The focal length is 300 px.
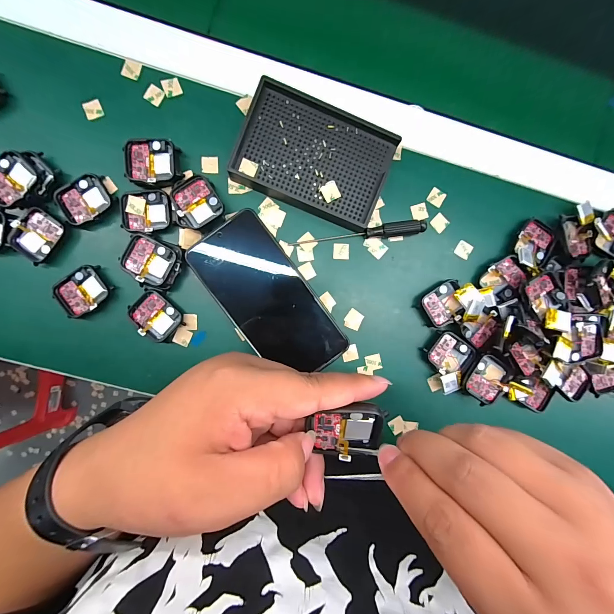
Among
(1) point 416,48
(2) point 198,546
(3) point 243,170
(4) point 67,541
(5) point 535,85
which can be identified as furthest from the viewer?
(1) point 416,48

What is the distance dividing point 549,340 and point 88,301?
0.421m

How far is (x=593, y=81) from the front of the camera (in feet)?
0.994

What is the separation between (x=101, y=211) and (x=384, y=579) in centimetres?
35.8

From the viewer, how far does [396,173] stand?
296 millimetres

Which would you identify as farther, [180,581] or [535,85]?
[535,85]

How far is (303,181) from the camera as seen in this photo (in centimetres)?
27.8

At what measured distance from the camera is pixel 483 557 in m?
0.116

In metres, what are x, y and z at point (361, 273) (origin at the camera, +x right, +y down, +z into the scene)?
(0.054, -0.034, 0.299)

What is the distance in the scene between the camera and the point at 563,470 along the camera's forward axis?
0.434 ft

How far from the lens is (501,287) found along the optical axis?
0.300 m

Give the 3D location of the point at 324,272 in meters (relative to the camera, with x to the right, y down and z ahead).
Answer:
(0.017, -0.034, 0.296)

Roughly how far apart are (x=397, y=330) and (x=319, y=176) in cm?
16.7

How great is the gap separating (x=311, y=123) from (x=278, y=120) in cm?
3.0

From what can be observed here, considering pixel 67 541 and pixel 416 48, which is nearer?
pixel 67 541

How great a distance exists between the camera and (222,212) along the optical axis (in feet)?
0.887

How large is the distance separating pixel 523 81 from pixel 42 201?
522 mm

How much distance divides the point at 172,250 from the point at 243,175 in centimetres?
9.4

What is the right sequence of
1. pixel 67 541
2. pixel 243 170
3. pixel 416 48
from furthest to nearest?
pixel 416 48
pixel 243 170
pixel 67 541

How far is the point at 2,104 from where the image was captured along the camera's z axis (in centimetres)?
27.1

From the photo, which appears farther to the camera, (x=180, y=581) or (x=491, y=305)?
(x=491, y=305)

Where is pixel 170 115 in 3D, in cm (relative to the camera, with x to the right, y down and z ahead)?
(-13.0, -18.2, 28.5)

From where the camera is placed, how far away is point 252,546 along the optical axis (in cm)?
17.8
